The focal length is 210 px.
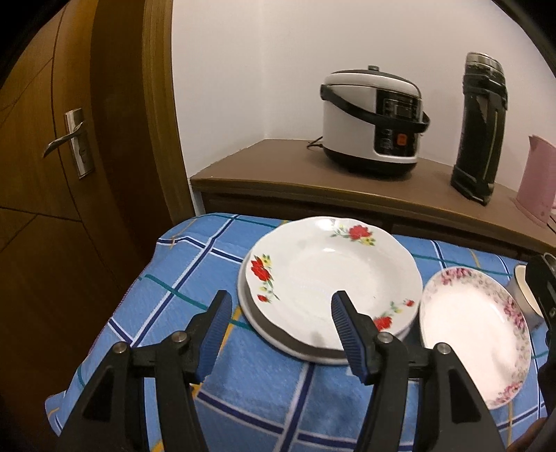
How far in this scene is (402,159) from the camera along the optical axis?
31.9cm

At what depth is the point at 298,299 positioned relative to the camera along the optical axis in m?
0.206

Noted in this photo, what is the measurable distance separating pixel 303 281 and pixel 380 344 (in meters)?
0.156

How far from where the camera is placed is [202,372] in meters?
0.065

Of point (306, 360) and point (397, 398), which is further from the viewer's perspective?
point (306, 360)

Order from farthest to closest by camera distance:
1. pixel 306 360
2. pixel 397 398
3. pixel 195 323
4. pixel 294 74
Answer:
pixel 294 74 > pixel 306 360 > pixel 195 323 > pixel 397 398

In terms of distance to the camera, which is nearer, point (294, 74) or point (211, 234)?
point (211, 234)

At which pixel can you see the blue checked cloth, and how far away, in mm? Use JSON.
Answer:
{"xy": [195, 278], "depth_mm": 233}

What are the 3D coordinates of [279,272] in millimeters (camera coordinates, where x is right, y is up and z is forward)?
(0, -34, 222)

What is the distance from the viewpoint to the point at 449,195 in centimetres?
31.4

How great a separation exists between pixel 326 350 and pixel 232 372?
0.078 meters

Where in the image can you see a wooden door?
[52,174]

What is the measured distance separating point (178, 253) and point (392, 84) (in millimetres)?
420

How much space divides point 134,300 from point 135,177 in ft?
0.817

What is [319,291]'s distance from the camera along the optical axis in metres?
0.213

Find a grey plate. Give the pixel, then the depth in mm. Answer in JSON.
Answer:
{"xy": [302, 351], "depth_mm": 152}

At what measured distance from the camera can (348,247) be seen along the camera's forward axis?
0.252 m

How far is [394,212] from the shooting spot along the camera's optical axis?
0.979ft

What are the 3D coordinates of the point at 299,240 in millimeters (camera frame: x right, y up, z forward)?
(23, -1, 254)

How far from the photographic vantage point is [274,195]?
13.95 inches
